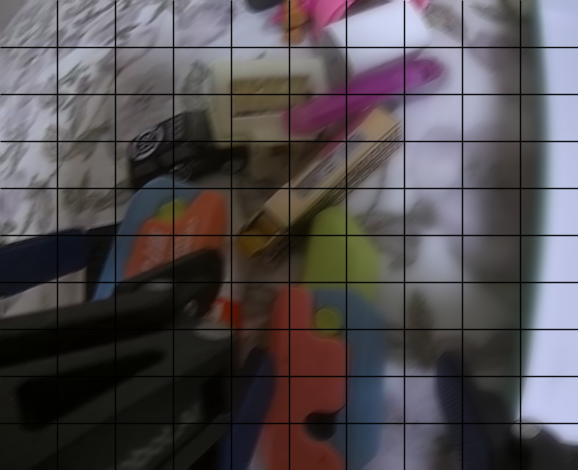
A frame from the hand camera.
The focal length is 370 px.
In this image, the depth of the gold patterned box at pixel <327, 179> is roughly 13.8 cm.
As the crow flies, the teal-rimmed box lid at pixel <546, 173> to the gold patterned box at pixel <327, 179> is 8.0 cm.
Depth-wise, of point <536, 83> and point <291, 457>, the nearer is point <291, 457>.
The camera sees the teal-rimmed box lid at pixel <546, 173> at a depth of 10.2 cm.
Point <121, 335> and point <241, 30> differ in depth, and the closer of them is point <121, 335>.
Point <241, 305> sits 14.9 cm from the camera.
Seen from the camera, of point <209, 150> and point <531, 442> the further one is point <209, 150>.
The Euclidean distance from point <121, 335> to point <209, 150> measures 11.0 cm.
